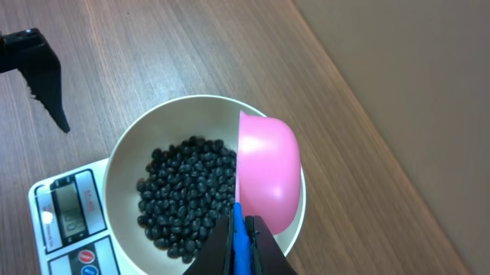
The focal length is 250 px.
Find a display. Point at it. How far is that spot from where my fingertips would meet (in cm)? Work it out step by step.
Where the fingertips would meet: pixel (241, 227), depth ≈ 9.5 cm
Display: pixel (70, 209), depth ≈ 24.5 cm
Forward = object depth - fingertip depth = 24.5 - 9.5 = 15.0 cm
Right of the fingertips ≈ -17.1 cm
Down from the fingertips ≈ 3.8 cm
Total distance = √(forward² + right² + down²) = √(15.0² + (-17.1)² + 3.8²) = 23.1 cm
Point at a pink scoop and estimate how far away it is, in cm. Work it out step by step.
Pixel: (268, 159)
Opposite edges: (236, 172), (300, 174)
Apparent span = √((300 - 236)² + (174 - 172)²) = 64 px
True span ≈ 3.2 cm
Depth = focal length · true span / apparent span = 250 · 3.2 / 64 = 12.5 cm
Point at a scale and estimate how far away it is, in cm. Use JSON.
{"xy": [77, 248], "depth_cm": 23.4}
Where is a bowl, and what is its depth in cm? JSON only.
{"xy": [196, 114], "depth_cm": 25.1}
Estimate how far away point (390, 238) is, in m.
0.337
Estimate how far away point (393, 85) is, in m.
0.375
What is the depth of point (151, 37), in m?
0.379
